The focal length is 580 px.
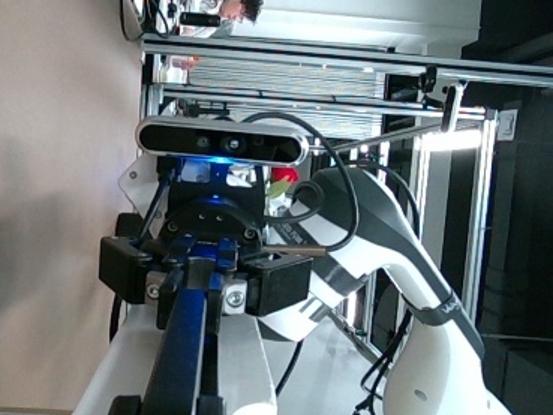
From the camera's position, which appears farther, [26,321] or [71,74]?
[71,74]

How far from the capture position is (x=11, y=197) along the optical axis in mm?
495

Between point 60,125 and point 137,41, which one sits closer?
point 60,125

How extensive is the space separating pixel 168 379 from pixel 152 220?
231 millimetres

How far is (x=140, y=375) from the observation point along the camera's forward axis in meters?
0.208

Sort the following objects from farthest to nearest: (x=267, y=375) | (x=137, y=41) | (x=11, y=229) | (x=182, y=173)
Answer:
(x=137, y=41) → (x=11, y=229) → (x=182, y=173) → (x=267, y=375)

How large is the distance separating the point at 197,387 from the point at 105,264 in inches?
7.41

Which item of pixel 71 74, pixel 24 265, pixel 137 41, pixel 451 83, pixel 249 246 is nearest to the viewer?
pixel 249 246

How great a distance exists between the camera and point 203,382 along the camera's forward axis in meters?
0.220

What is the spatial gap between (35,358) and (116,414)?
1.732 feet

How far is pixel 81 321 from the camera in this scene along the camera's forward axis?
33.98 inches

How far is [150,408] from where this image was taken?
0.139m

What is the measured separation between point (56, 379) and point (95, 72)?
0.437 meters

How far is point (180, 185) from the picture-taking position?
1.202ft

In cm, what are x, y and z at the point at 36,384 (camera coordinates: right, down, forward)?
(-27.0, 20.0, 62.3)

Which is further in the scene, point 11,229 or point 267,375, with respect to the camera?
point 11,229

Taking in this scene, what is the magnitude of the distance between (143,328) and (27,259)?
1.177ft

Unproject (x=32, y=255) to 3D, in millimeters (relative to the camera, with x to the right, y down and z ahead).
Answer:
(-252, 50, 574)

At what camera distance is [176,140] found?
0.358 m

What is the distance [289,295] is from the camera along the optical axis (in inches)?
13.28

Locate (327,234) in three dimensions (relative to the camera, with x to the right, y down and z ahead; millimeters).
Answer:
(49, 27, 592)

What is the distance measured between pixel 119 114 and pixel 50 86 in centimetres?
52.1

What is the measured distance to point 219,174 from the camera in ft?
1.226
